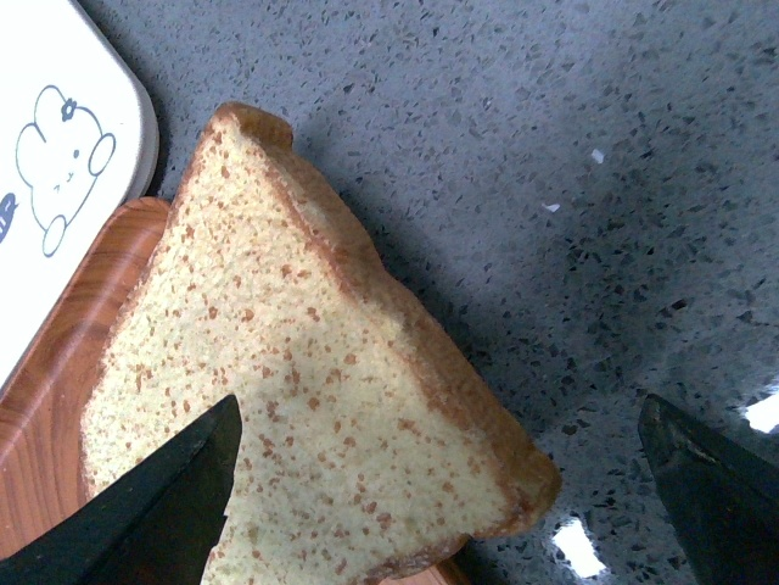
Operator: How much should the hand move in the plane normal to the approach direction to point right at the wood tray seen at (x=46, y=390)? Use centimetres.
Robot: left by 15.8, then down by 7.1
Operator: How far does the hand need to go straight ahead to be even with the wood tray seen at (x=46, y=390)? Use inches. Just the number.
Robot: 3.4
